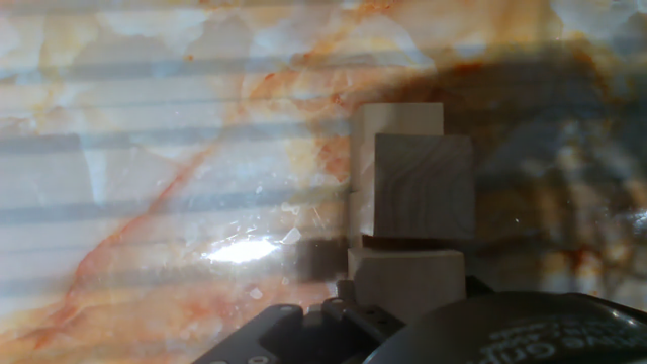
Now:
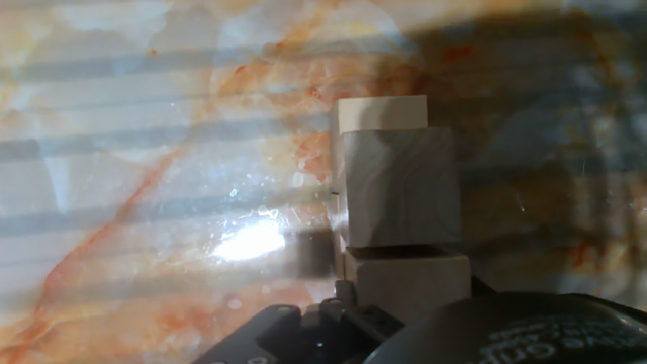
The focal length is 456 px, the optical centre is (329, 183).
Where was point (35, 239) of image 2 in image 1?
[71, 227]
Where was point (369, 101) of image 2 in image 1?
[393, 106]
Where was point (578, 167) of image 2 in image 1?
[577, 176]
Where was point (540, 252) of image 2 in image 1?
[541, 254]
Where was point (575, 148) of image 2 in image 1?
[575, 158]
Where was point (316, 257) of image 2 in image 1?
[334, 252]
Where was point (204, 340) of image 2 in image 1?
[225, 328]
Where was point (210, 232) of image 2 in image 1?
[236, 225]
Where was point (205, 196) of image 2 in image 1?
[232, 192]
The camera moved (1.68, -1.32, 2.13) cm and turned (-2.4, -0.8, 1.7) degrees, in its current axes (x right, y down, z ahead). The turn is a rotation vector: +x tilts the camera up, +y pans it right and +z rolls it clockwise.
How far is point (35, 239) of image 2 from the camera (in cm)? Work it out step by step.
Same point in image 1: (71, 227)
Lens distortion: small
With the camera's turn undone = (71, 227) rotated by (2.4, 0.8, -1.7) degrees = (81, 215)
Disparity in x = 81 - 35 = 46 px
Pixels from centre = 81 - 329 = -248 px
Depth = (focal length * move right - pixels from centre * move ahead) / disparity = (456 * 1.68 - (-248) * 2.13) / 46 = (766.08 - (-528.24)) / 46 = 1294.32 / 46 = 28.1 cm
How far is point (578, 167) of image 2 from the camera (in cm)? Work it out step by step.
Same point in image 1: (577, 176)
Lens distortion: small
With the camera's turn undone = (577, 176) rotated by (2.4, 0.8, -1.7) degrees = (585, 149)
Disparity in y = 149 - 167 = -18 px
Pixels from centre = 149 - 183 = -34 px
Depth = (focal length * move down - pixels from centre * move ahead) / disparity = (456 * (-1.32) - (-34) * 2.13) / (-18) = (-601.92 - (-72.42)) / (-18) = -529.5 / (-18) = 29.4 cm
